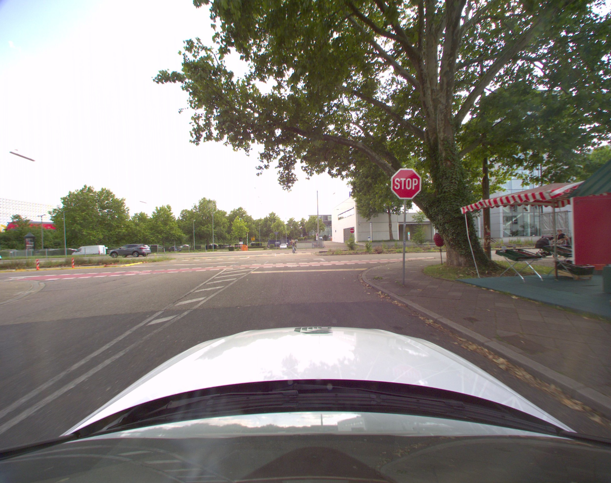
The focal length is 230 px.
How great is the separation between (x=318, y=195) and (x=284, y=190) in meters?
26.4

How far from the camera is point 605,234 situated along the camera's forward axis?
4.27 meters

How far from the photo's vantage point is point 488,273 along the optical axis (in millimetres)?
7419

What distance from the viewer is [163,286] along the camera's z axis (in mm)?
8172

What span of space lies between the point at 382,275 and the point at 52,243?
350 ft

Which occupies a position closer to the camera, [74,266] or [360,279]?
[360,279]

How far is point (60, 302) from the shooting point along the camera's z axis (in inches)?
253

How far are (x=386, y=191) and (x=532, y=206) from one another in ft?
19.1

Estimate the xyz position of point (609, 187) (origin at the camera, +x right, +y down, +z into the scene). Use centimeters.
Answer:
(570, -99, 435)

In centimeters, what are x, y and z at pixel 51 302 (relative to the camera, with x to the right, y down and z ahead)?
(-736, 176, 652)

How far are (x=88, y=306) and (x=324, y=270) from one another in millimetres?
8223

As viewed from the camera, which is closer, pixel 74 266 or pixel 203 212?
pixel 74 266

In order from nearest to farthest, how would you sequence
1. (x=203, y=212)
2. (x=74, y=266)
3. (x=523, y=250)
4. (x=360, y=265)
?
(x=523, y=250) < (x=360, y=265) < (x=74, y=266) < (x=203, y=212)

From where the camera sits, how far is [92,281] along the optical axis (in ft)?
33.8

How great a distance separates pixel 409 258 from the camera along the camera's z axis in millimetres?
15765

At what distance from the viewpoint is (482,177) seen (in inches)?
459

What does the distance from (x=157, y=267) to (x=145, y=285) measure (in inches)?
322

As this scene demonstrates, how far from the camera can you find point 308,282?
27.0 ft

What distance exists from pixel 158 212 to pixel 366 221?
189ft

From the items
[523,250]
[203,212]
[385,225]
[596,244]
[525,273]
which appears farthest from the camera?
[203,212]

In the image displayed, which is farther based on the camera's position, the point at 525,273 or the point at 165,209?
the point at 165,209

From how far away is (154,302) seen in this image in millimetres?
5978

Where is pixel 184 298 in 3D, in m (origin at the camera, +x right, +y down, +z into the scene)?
(-3.38, 1.55, 6.17)
